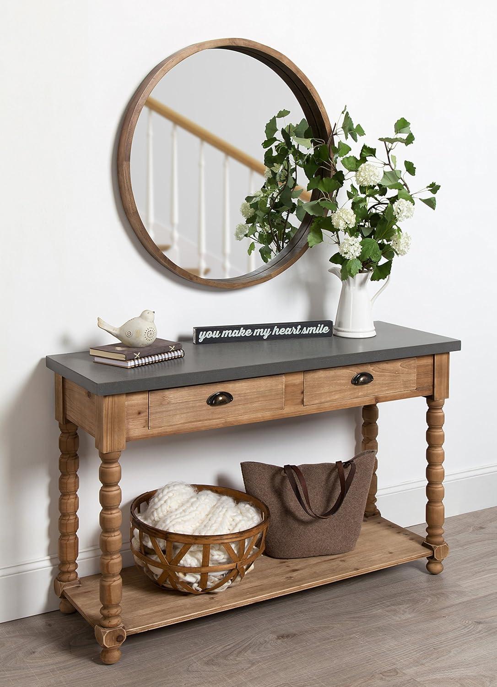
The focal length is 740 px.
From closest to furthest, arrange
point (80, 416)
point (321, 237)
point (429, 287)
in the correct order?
point (80, 416) → point (321, 237) → point (429, 287)

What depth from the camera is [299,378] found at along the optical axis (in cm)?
217

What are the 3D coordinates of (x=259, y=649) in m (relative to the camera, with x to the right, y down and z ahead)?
(0.03, 0.87, 2.09)

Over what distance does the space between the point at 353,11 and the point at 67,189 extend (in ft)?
4.05

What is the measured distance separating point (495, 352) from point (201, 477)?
145 cm

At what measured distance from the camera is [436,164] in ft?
9.43

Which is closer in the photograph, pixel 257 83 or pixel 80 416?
pixel 80 416

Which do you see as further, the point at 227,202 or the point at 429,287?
the point at 429,287

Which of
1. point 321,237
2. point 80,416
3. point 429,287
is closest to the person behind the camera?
point 80,416

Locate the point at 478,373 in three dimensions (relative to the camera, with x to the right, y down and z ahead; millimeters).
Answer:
(985, 126, 3146)

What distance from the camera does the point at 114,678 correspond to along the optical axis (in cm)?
195

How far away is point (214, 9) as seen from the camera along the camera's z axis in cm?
234

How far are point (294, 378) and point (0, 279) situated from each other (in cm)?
90

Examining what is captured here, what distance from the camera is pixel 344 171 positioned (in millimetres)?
2607

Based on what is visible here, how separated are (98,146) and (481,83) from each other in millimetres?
1626

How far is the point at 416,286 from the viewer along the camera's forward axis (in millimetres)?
2916

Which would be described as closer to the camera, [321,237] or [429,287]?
[321,237]

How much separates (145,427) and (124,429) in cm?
6

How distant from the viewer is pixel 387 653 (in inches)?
81.5

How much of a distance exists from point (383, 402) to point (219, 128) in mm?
1055

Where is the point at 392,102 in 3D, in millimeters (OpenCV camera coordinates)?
(534, -892, 2730)

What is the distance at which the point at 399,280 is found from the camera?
2.87m

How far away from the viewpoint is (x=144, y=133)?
2.25 m
